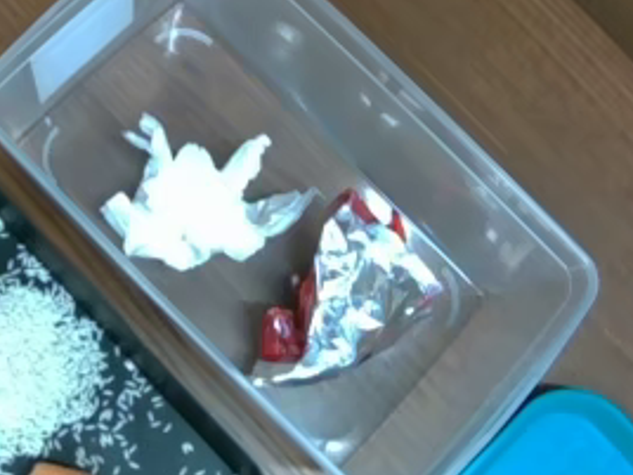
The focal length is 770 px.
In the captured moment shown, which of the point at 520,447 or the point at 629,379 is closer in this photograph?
the point at 520,447

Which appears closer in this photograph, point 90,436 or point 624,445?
point 90,436

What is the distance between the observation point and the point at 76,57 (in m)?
0.45

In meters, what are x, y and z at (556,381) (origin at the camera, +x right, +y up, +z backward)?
(0.154, -0.095, -0.544)

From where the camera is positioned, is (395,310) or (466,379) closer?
(395,310)

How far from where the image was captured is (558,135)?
1.911ft

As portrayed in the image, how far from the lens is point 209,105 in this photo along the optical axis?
51.0 centimetres

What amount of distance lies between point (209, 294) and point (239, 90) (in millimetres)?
140

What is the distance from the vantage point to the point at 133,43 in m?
0.50

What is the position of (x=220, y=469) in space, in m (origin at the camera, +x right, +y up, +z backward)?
(-0.059, -0.141, -0.465)

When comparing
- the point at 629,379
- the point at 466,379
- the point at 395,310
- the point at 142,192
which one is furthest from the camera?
the point at 629,379

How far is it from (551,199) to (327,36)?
0.703 ft

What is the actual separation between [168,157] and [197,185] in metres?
0.02

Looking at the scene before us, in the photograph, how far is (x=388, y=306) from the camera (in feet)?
1.53

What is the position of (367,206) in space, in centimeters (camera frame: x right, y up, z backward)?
(2.8, 1.8, -47.1)

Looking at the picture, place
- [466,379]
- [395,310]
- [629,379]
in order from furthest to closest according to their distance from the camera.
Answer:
[629,379]
[466,379]
[395,310]

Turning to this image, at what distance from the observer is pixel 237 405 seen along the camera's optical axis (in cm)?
47.7

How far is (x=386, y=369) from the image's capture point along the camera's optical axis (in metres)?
0.51

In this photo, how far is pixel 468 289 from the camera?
0.54 meters

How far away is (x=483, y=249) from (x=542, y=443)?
13.4cm

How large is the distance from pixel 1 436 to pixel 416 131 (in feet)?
0.99

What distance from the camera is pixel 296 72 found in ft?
1.64

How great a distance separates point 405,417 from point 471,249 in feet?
0.38
